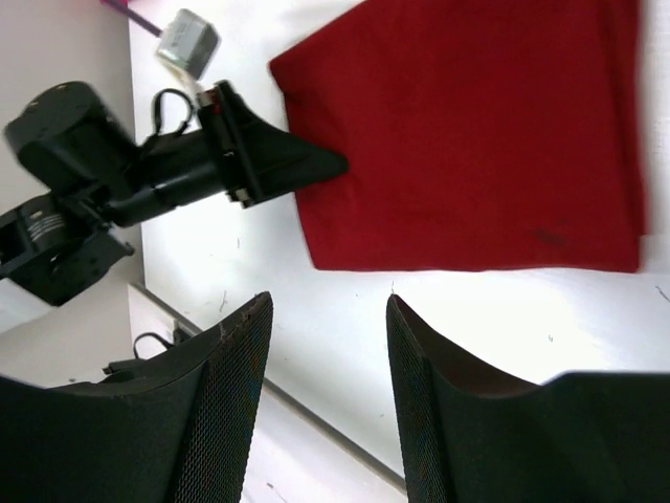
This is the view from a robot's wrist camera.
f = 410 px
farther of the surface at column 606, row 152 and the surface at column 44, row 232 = The surface at column 44, row 232
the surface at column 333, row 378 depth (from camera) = 44.4 centimeters
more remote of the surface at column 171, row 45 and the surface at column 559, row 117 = The surface at column 171, row 45
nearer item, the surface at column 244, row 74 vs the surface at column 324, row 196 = The surface at column 324, row 196
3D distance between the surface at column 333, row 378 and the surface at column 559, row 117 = 32.8 centimeters
